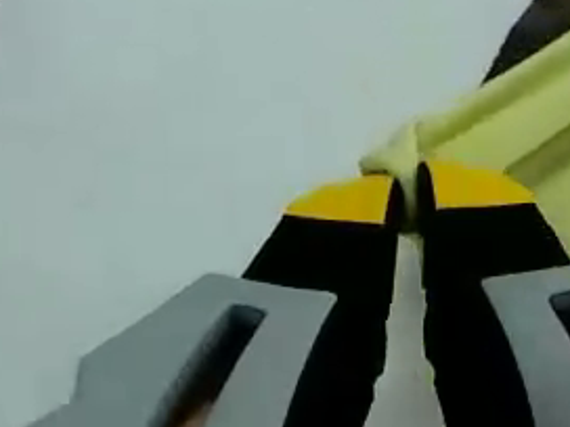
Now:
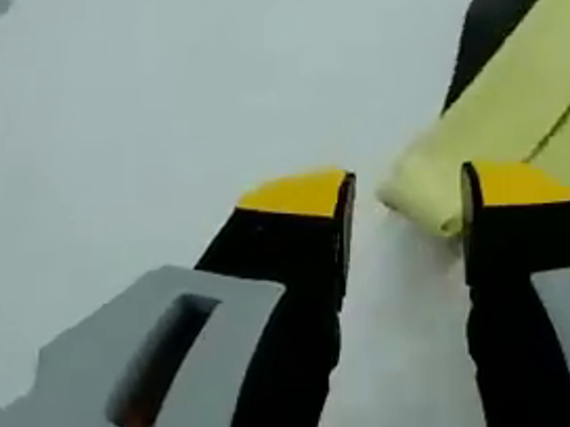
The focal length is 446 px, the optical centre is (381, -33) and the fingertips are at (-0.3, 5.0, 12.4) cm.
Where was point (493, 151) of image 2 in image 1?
[474, 159]
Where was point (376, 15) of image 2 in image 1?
[427, 1]
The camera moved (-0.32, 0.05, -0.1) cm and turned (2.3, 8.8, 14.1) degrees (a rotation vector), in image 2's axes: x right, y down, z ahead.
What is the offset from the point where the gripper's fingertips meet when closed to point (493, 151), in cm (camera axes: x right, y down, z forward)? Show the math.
In image 1: (474, 159)
Lens distortion: too large to triangulate
Depth ≈ 13.3 cm
Right of the camera ≈ 3.6 cm
Down from the camera ≈ 6.0 cm
From the fingertips = (right, down, depth) - fingertips = (3.6, 6.0, 13.3) - (-0.3, 5.0, 12.4) = (3.9, 1.0, 0.9) cm
If I closed now, would that point be between the fingertips? maybe
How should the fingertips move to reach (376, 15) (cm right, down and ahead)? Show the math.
In image 1: (427, 1)
Lens distortion: small
Without the rotation = (427, 1) rotated by (-2.3, -8.8, -14.1) degrees = (368, 15)
Parallax in x = 368 - 376 = -8 px, too small to triangulate
Depth ≈ 22.9 cm
Right of the camera = (x - centre x) * depth / focal length = (376 - 381) * 22.9 / 446 = -0.3 cm
Down from the camera = (y - centre y) * depth / focal length = (15 - (-33)) * 22.9 / 446 = 2.5 cm
From the fingertips = (right, down, depth) - fingertips = (-0.3, 2.5, 22.9) - (-0.3, 5.0, 12.4) = (0.0, -2.5, 10.5) cm
If I closed now, would that point be between the fingertips? no
